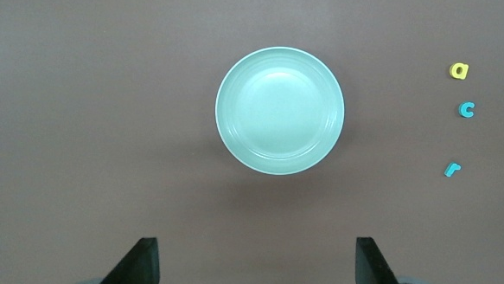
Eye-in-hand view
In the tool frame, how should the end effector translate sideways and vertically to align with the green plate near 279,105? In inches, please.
right 0.4 / up 2.0
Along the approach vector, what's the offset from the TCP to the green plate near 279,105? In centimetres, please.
37.1
